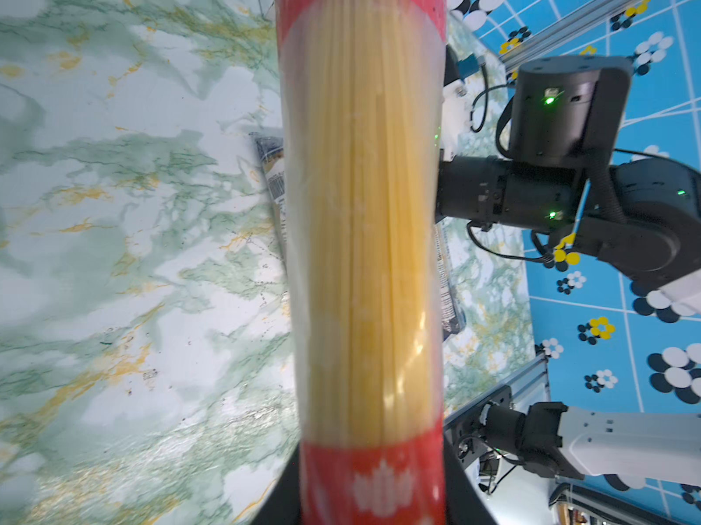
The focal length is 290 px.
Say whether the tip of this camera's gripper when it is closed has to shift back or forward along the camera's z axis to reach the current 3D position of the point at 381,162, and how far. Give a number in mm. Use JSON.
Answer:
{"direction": "back", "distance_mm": 38}

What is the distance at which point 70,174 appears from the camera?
222 mm

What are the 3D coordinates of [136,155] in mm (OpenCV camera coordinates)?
(-171, -82, 245)

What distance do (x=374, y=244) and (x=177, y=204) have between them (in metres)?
0.258

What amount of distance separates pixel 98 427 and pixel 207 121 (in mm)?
240

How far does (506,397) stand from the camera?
0.583 metres

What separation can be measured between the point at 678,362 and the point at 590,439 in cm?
38.6

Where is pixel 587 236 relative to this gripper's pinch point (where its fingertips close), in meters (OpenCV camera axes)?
(0.168, -0.063, 0.106)

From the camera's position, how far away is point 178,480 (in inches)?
10.00

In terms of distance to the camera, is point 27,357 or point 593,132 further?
point 27,357

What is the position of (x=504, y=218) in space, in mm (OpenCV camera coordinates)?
(134, -36, 246)

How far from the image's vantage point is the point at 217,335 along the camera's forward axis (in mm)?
276

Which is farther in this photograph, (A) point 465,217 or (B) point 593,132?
(A) point 465,217

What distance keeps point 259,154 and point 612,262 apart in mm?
316

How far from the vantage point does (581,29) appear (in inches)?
23.83

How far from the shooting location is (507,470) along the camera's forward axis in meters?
0.569

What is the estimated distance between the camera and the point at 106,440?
23.0 centimetres

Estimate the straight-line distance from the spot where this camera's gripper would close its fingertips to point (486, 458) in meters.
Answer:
0.547

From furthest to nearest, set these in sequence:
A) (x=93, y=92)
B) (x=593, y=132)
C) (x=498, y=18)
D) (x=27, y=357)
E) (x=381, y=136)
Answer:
(x=498, y=18), (x=93, y=92), (x=27, y=357), (x=593, y=132), (x=381, y=136)

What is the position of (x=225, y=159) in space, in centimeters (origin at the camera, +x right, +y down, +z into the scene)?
(-11.8, -9.3, 28.6)

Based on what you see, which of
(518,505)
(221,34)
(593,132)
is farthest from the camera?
(518,505)

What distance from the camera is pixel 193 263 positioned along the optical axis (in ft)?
0.875

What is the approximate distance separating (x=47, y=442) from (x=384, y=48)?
0.964 ft

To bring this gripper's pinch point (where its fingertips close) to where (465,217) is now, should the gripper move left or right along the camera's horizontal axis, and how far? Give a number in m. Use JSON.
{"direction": "right", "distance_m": 0.102}

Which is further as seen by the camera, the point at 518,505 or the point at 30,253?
the point at 518,505

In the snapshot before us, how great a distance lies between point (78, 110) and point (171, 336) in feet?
0.565

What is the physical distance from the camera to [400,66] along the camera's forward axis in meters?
0.061
